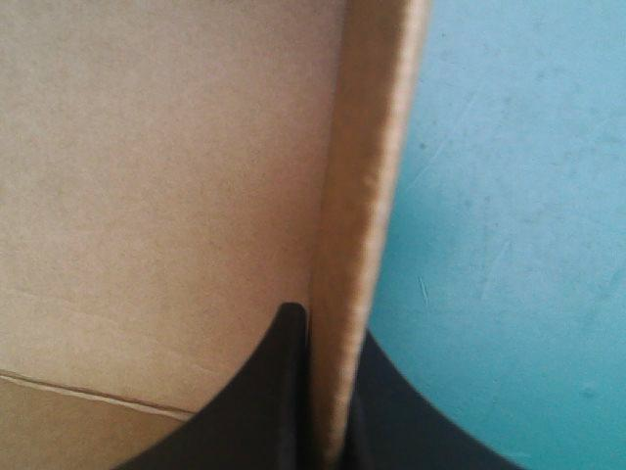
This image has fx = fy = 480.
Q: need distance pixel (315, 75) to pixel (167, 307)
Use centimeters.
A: 10.3 cm
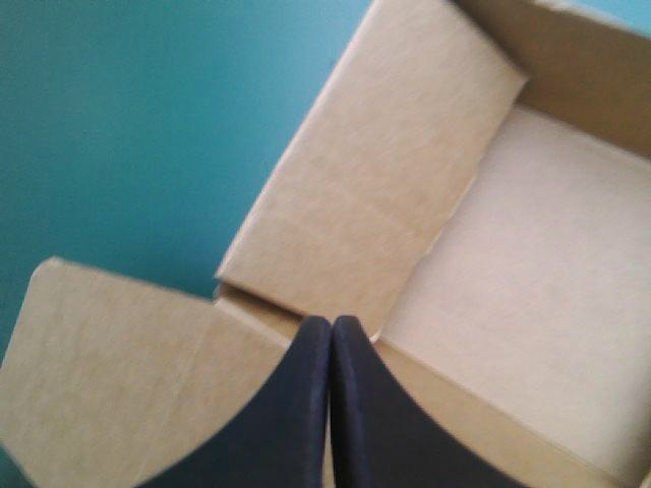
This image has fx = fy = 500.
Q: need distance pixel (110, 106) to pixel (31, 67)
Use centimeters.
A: 8.0 cm
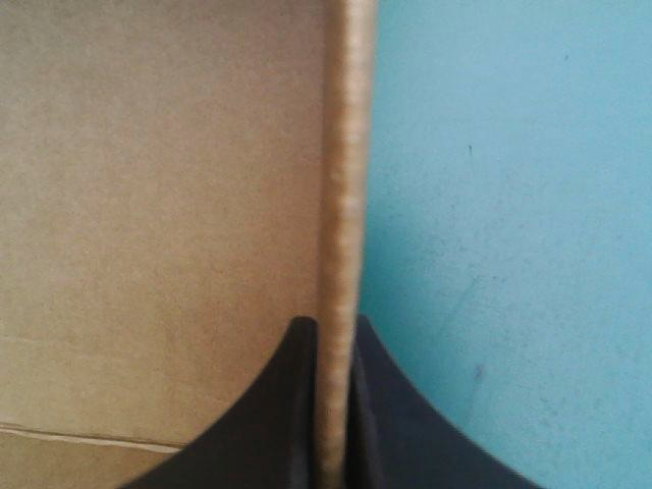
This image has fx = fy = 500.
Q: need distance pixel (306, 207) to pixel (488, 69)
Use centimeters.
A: 24.1 cm
